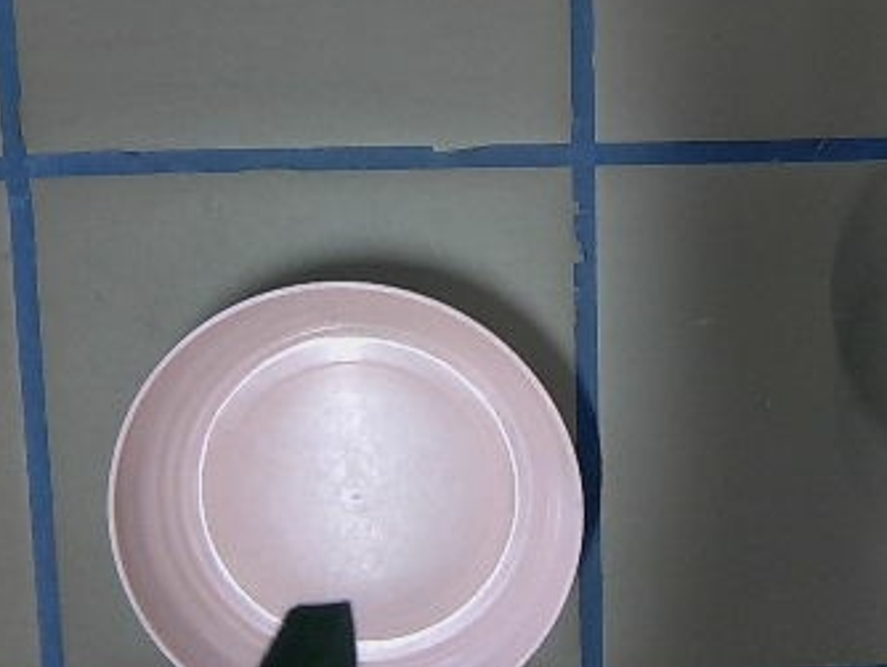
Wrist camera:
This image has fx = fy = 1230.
Measured along the approach axis, the fingertips are short of the pink plate seen at <341, 442> by 14.7 inches.
Lining my fingers up with the pink plate seen at <341, 442> takes a sideways move of 5.6 inches to the left.
